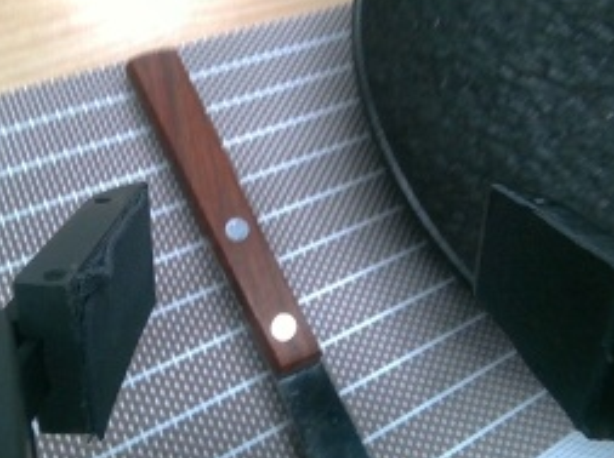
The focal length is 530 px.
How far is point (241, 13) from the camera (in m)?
0.20
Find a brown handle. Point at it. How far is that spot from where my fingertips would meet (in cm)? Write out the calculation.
Where the fingertips would meet: pixel (309, 222), depth: about 11.2 cm
Brown handle: pixel (156, 71), depth: about 15.1 cm
Forward = object depth - fingertip depth = 15.1 - 11.2 = 3.9 cm
Right of the fingertips: about -4.0 cm
Down from the fingertips: about -4.3 cm
Total distance = sqrt(forward^2 + right^2 + down^2) = sqrt(3.9^2 + (-4.0)^2 + (-4.3)^2) = 7.0 cm
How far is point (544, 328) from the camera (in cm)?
8.3
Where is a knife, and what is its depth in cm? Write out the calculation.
Location: (336, 456)
Edges: (237, 290), (281, 270)
Apparent size = sqrt((281 - 237)^2 + (290 - 270)^2) = 48 px
Physical size: about 1.2 cm
Distance from the camera = focal length * physical size / apparent size = 530 * 1.2 / 48 = 13.2 cm
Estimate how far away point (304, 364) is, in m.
0.13
